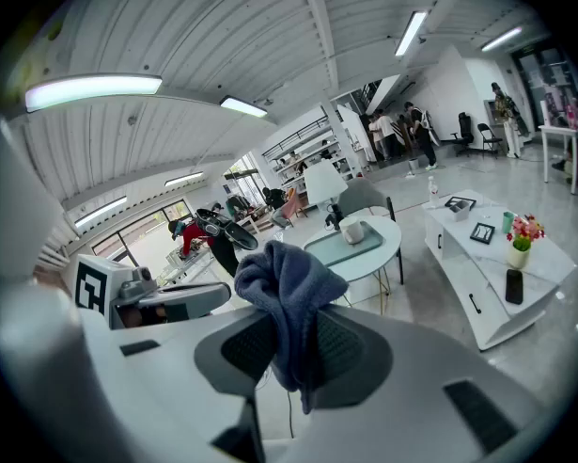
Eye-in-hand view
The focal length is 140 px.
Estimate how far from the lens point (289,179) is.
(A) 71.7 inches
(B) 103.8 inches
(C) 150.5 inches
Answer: (C) 150.5 inches
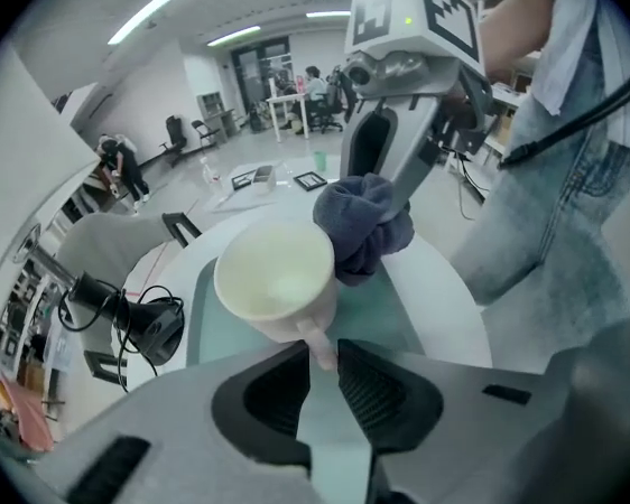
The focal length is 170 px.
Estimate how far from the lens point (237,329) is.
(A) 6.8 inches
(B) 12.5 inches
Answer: (A) 6.8 inches
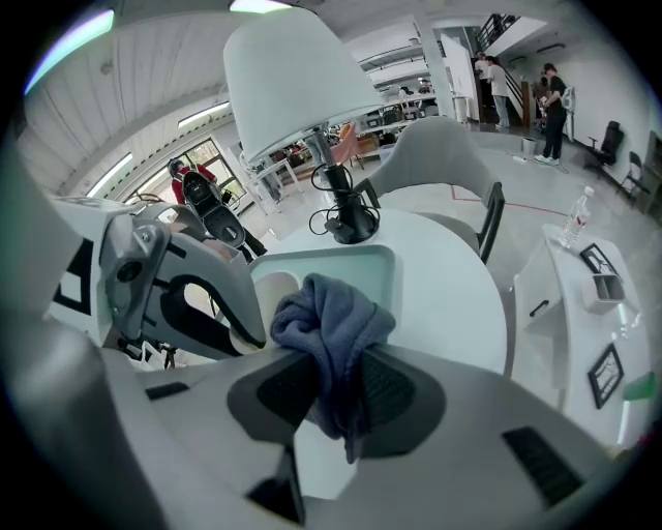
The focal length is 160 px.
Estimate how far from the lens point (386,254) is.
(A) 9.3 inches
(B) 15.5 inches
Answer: (A) 9.3 inches
